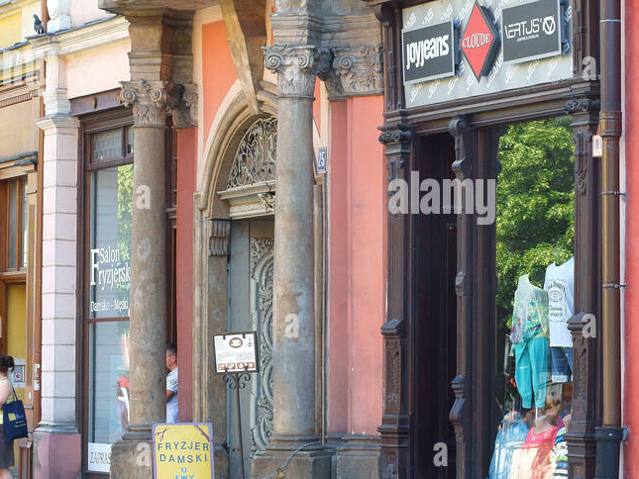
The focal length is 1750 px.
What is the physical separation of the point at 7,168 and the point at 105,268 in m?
2.43

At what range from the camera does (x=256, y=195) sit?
57.2ft

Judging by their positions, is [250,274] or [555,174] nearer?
[555,174]

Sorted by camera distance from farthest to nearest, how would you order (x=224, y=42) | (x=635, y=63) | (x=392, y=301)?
(x=224, y=42), (x=392, y=301), (x=635, y=63)

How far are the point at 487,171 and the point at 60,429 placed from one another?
7.77m

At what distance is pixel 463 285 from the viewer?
47.2ft

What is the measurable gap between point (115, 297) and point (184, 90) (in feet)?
9.68

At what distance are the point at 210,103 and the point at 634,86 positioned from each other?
6298 millimetres

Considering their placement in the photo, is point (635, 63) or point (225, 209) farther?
point (225, 209)

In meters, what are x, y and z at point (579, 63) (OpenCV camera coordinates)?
(1.94, -1.32, 13.03)

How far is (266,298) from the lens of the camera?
17.8 m

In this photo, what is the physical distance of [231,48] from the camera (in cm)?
1706

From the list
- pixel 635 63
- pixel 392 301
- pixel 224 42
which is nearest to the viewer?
pixel 635 63

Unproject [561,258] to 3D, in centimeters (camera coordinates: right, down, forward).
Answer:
(189, 15, 1362)

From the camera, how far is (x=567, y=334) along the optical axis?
44.5 ft

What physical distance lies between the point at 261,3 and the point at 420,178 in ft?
9.33

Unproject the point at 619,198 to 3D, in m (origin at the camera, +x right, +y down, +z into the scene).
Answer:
(2.19, -0.30, 12.71)

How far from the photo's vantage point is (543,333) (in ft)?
45.6

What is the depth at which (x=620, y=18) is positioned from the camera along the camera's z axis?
502 inches

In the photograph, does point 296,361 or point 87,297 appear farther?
point 87,297

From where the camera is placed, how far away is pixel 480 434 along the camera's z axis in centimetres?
1431

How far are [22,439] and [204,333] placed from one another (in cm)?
367

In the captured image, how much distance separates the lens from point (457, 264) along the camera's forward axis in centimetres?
1487
